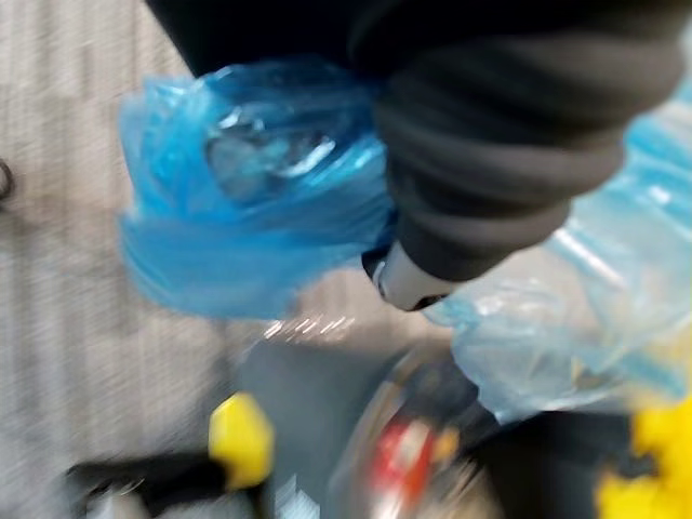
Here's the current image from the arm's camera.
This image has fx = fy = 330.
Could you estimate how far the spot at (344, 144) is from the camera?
Roughly 9.2 centimetres
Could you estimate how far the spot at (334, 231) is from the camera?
Roughly 11.4 centimetres
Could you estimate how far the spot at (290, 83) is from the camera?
Roughly 8.2 centimetres
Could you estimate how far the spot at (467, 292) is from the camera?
Roughly 17.9 centimetres
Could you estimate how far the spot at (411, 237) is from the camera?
Roughly 7.4 centimetres
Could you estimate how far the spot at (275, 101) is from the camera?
Roughly 8.5 centimetres
